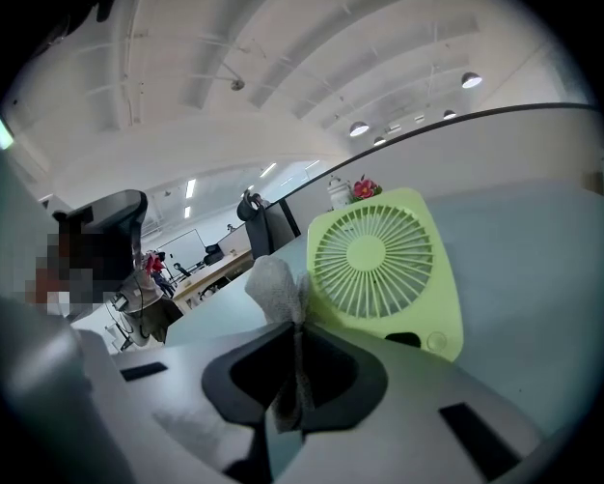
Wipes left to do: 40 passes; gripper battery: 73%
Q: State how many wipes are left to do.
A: There are 40 passes left to do.
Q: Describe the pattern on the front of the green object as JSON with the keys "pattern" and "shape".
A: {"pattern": "radiating slats", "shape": "circular"}
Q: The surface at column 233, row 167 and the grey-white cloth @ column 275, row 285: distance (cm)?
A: 296.6cm.
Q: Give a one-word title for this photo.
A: Workspace
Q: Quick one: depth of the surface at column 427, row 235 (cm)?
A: 10.1cm.
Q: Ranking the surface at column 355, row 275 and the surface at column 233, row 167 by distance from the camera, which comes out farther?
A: The surface at column 233, row 167.
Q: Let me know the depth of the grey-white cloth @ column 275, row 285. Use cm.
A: 11.9cm.
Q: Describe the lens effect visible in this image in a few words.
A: Strong fisheye distortion, dark corners
